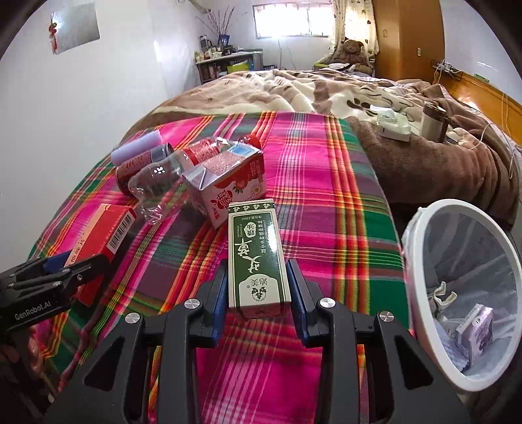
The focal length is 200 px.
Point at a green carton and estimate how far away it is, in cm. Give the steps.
Position in the image: (256, 258)
Edges: (228, 260), (284, 257)
Span in pixels = √((284 - 228)² + (260 - 257)²) = 56 px
Physical span ≈ 2.9 cm
Depth = focal length × physical span / span in pixels = 200 × 2.9 / 56 = 10.4 cm
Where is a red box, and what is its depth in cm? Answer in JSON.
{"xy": [104, 228], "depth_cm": 15.6}
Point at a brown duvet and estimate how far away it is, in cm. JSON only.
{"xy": [424, 163], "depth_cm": 38.0}
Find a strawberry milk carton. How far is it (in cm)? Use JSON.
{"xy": [228, 186], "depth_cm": 17.1}
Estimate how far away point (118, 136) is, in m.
1.117
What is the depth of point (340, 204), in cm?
19.1
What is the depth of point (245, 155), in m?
0.175
